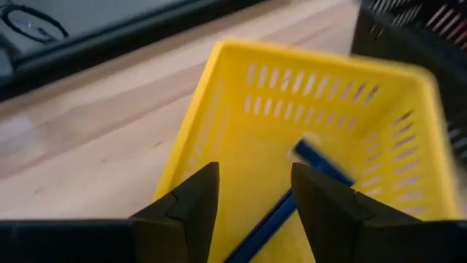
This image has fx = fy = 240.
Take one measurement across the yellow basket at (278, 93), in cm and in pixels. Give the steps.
Real size ≈ 13.0 cm
Opposite edges: (169, 161), (441, 111)
Size in the image = √((441 − 169)² + (161 − 111)²) = 277 px
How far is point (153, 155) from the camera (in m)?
0.162
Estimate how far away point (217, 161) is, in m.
0.155
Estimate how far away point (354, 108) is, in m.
0.142
